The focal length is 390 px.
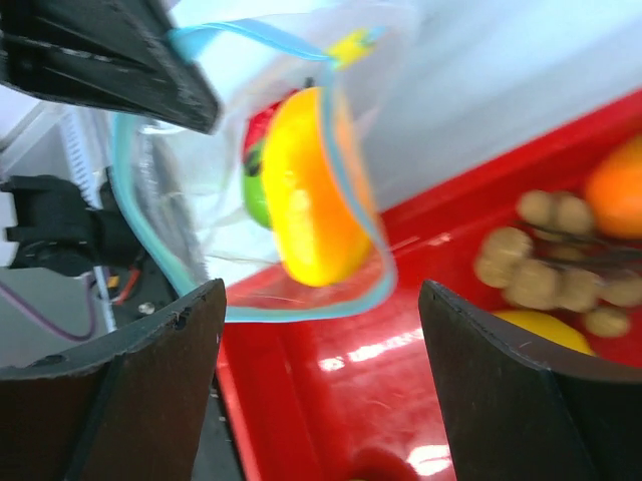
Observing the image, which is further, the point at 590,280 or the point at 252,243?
the point at 252,243

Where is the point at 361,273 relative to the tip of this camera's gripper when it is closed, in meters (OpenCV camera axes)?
(0.025, 0.005, 0.090)

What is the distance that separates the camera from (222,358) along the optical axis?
0.325 metres

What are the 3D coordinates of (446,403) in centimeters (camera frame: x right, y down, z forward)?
(3.7, 5.0, 11.7)

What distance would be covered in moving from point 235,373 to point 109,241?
0.721 ft

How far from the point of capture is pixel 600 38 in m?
0.297

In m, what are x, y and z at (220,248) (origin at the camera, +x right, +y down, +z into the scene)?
(-0.110, 0.011, 0.426)

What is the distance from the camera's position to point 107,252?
1.405ft

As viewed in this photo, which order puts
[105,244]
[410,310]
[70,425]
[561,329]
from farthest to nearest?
[105,244] → [410,310] → [561,329] → [70,425]

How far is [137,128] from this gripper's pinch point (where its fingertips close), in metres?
0.121

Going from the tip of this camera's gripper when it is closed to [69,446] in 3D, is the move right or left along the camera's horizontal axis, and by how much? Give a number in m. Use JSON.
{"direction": "left", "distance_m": 0.039}

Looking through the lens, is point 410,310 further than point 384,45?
No

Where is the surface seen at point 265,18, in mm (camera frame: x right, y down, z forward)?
(-64, -245, 440)

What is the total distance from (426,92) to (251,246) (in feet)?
0.741

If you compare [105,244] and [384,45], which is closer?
[384,45]

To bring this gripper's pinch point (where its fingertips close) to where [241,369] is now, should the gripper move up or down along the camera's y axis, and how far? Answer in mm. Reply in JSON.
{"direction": "down", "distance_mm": 94}

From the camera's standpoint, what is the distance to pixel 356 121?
1.244 feet

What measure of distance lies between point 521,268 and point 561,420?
191mm

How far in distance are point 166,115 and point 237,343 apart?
0.217 metres

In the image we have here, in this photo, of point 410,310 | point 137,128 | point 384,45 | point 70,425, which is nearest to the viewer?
point 70,425

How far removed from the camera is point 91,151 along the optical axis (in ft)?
1.791

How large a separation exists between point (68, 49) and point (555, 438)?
0.201 metres

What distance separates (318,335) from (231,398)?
96mm

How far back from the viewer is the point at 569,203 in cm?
25.1

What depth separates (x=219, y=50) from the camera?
46.5 centimetres

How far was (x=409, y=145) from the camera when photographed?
35.4cm

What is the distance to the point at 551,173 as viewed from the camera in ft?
0.876
